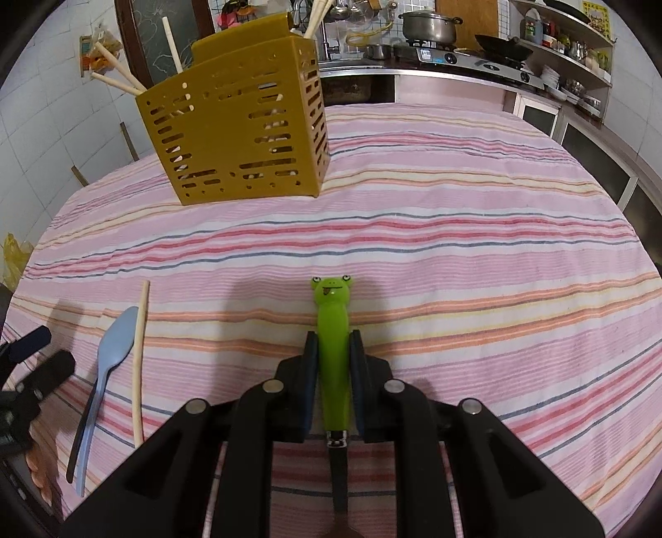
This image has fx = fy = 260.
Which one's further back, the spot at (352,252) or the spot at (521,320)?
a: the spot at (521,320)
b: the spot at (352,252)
b
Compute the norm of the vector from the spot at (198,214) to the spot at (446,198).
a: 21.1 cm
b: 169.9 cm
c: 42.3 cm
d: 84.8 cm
a
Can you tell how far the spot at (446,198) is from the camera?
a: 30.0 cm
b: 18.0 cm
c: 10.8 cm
b
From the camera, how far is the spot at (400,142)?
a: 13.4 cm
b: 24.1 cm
b
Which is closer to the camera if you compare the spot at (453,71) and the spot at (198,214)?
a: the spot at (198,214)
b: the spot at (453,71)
a
